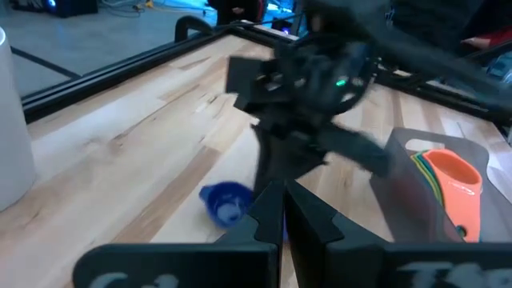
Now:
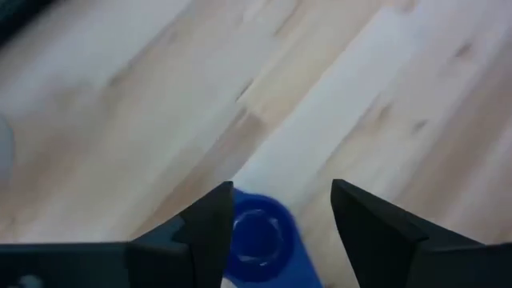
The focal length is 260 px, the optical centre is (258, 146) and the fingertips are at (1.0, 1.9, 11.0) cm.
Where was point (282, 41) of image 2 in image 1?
[218, 119]
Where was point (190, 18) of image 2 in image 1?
[164, 111]
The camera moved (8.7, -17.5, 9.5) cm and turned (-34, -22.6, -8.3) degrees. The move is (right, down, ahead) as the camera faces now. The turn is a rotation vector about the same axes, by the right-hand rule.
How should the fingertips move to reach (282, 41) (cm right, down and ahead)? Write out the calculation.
Match in image 1: (218, 119)
Lens distortion: small
Corrected for the turn = (218, 119) rotated by (34, 22.6, 8.3) degrees = (350, -76)
Disparity in y = -76 - 41 = -117 px
Pixels from centre = -76 - 146 = -222 px
Depth = (focal length × move down - pixels from centre × move ahead) / disparity = (260 × (-17.5) - (-222) × 9.5) / (-117) = (-4550 - (-2109)) / (-117) = -2441 / (-117) = 20.9 cm
Right of the camera = (x - centre x) × depth / focal length = (282 - 258) × 20.9 / 260 = 1.9 cm
Down from the camera = (y - centre y) × depth / focal length = (41 - 146) × 20.9 / 260 = -8.4 cm
Offset = (right, down, depth) - fingertips = (1.9, -8.4, 20.9) - (1.0, 1.9, 11.0) = (0.9, -10.3, 9.9) cm
Would closing now pinch that exact spot? no
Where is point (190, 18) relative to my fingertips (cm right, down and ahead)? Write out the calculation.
Match in image 1: (164, 111)
Lens distortion: small
Corrected for the turn = (164, 111) rotated by (34, 22.6, 8.3) degrees = (282, -87)
Disparity in y = -87 - 18 = -105 px
Pixels from centre = -87 - 146 = -233 px
Depth = (focal length × move down - pixels from centre × move ahead) / disparity = (260 × (-17.5) - (-233) × 9.5) / (-105) = (-4550 - (-2213.5)) / (-105) = -2336.5 / (-105) = 22.3 cm
Right of the camera = (x - centre x) × depth / focal length = (190 - 258) × 22.3 / 260 = -5.8 cm
Down from the camera = (y - centre y) × depth / focal length = (18 - 146) × 22.3 / 260 = -11.0 cm
Offset = (right, down, depth) - fingertips = (-5.8, -11.0, 22.3) - (1.0, 1.9, 11.0) = (-6.8, -12.9, 11.3) cm
Would closing now pinch that exact spot? no
